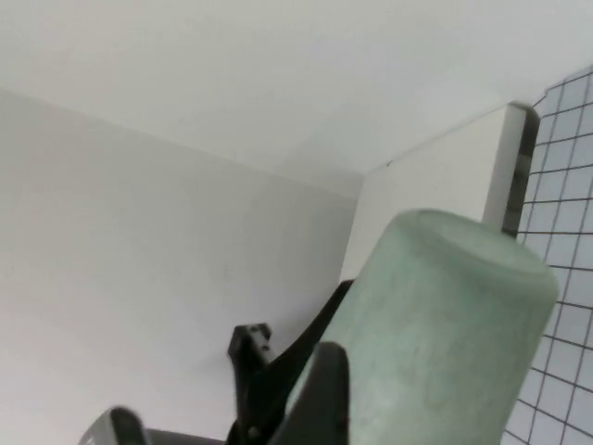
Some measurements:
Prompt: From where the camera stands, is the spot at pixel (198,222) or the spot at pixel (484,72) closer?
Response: the spot at pixel (484,72)

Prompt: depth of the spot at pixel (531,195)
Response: 731 mm

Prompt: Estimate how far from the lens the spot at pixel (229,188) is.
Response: 1322 mm

